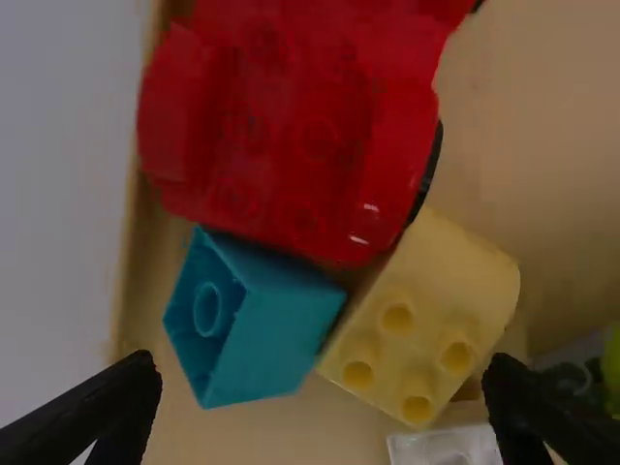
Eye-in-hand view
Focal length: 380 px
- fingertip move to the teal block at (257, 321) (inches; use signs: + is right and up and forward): [-0.6, 0.7, -0.1]
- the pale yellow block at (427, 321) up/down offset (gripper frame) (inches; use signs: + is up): 0.6
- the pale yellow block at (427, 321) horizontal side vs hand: right
